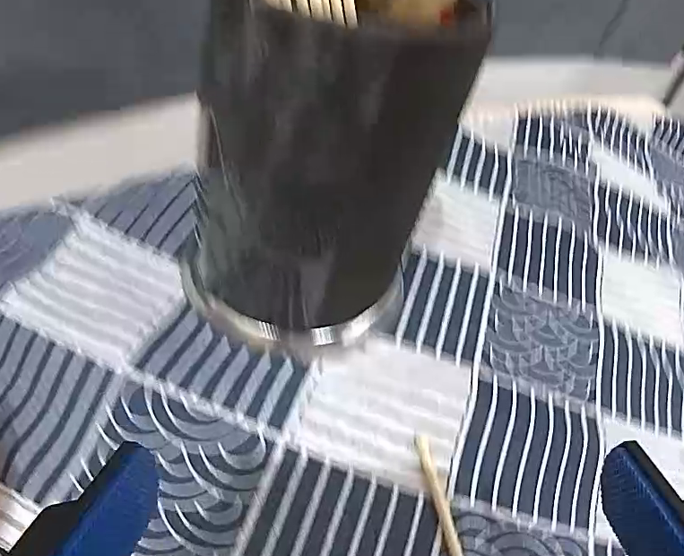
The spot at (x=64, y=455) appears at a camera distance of 7.9 in.
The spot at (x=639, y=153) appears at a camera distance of 18.8 in.
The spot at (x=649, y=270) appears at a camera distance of 14.4 in.
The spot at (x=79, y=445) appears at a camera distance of 8.1 in.
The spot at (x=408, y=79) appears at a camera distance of 6.5 in.
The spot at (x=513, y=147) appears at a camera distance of 16.8 in.
